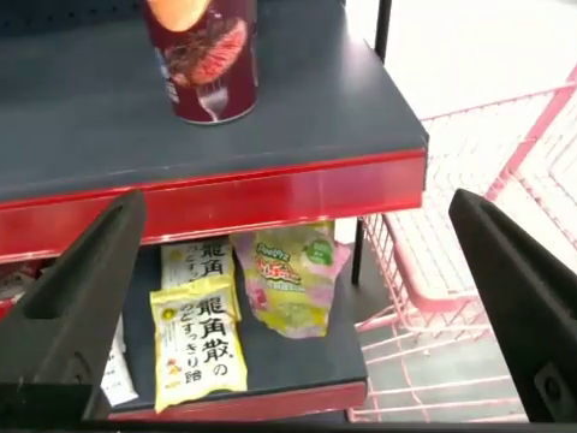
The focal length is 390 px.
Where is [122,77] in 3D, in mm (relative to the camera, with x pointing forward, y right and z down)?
(353, -153, -127)

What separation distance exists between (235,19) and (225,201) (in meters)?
0.111

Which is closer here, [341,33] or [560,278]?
[560,278]

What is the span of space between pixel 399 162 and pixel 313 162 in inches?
2.24

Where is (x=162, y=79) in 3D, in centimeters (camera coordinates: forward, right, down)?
(34.3, -11.2, -12.1)

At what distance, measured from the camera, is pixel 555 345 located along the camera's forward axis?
0.268 feet

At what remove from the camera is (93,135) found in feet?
0.949

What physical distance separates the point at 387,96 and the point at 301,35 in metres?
0.132

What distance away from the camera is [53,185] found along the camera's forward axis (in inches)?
9.66

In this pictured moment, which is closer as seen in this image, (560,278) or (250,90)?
(560,278)

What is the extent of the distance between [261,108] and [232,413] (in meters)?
0.473

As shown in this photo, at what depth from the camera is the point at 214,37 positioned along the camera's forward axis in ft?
0.784

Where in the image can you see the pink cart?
(531,181)

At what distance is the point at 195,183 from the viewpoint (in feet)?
0.818

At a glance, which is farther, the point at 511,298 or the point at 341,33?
the point at 341,33

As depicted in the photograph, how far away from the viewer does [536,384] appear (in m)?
0.087

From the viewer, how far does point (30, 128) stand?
305 mm

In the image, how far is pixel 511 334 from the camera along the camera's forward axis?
9.6cm
